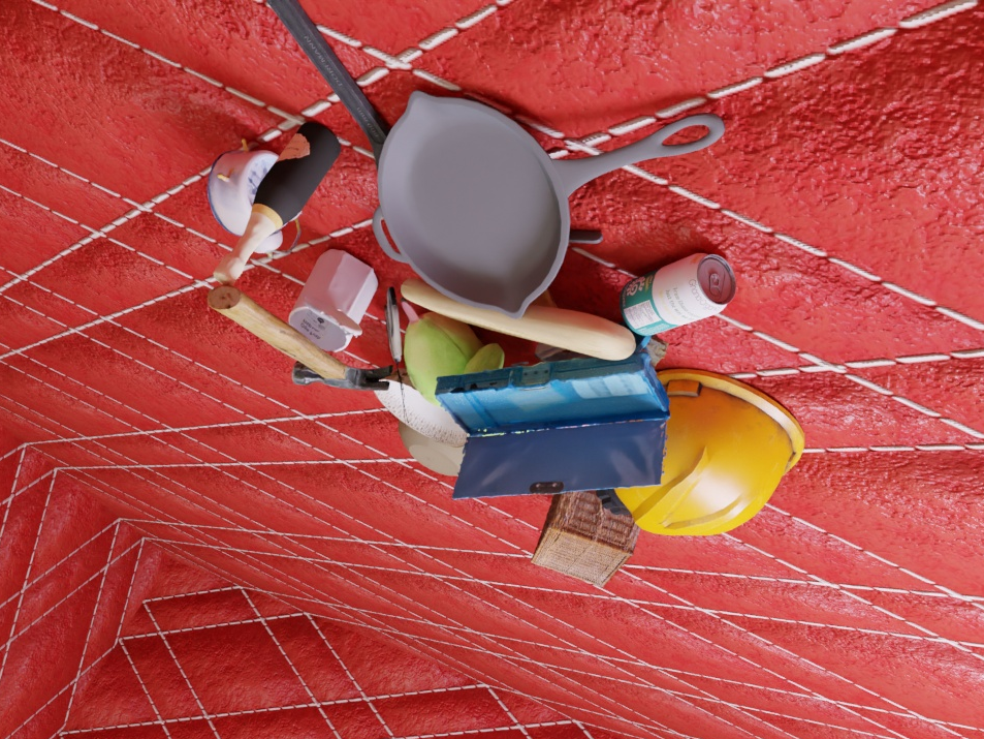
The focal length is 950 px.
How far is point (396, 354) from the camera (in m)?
1.10
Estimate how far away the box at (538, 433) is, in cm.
94.6
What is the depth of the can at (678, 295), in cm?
84.1
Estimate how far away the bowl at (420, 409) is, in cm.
122.4
